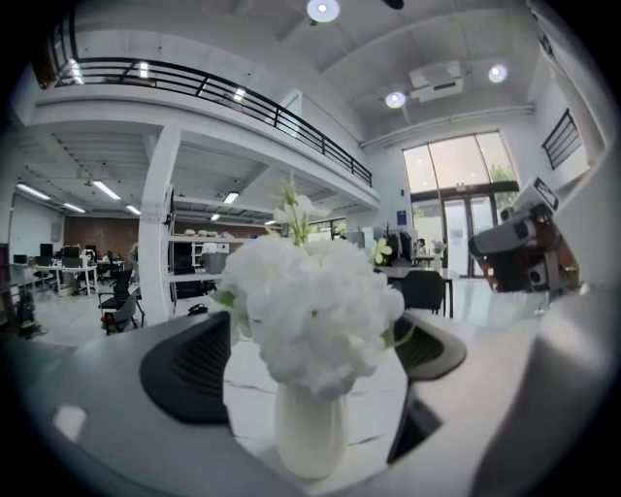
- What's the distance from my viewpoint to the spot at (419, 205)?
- Approx. 400.9 centimetres
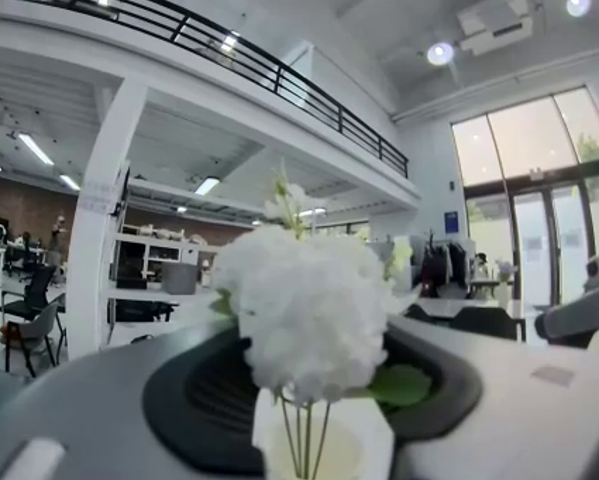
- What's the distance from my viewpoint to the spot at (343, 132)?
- Approx. 326.7 centimetres
